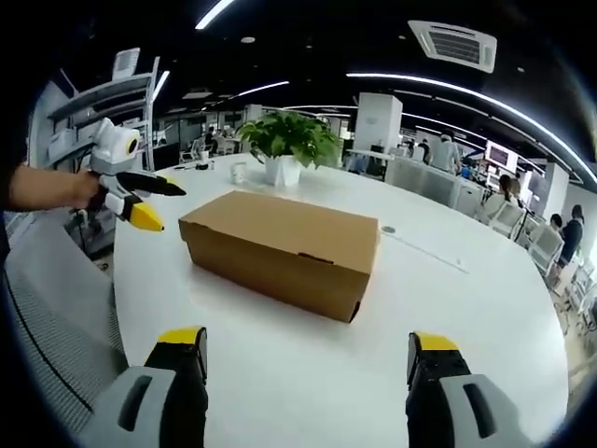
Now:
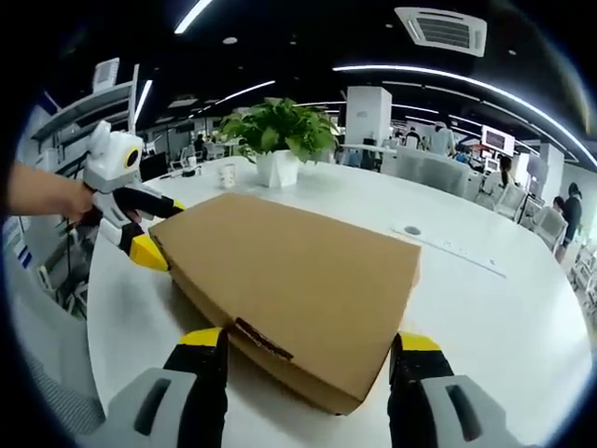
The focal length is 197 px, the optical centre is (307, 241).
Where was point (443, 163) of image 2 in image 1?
[436, 175]
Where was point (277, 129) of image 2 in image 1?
[284, 137]
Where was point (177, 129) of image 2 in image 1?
[189, 120]
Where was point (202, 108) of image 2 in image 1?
[216, 102]
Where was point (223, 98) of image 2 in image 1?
[237, 94]
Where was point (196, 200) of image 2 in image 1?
[208, 191]
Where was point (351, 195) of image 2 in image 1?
[343, 198]
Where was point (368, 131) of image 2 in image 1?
[377, 138]
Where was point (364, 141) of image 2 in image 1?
[371, 147]
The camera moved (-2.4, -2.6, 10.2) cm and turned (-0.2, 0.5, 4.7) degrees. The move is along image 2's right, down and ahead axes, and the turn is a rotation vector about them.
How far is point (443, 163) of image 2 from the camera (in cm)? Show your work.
In image 1: (436, 175)
Lens distortion: too large to triangulate
Depth by eye ≈ 77.2 cm
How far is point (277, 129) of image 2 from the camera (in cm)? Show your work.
In image 1: (284, 137)
Lens distortion: too large to triangulate
Depth by eye ≈ 51.6 cm
